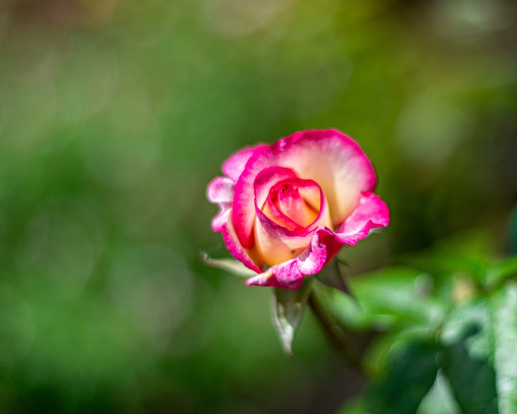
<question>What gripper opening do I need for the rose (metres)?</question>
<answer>Approximately 0.05 m</answer>
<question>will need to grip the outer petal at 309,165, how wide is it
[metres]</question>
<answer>Approximately 0.04 m</answer>
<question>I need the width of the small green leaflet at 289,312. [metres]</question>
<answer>Approximately 0.01 m</answer>
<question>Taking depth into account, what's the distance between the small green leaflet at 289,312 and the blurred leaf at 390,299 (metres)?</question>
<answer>Approximately 0.11 m</answer>
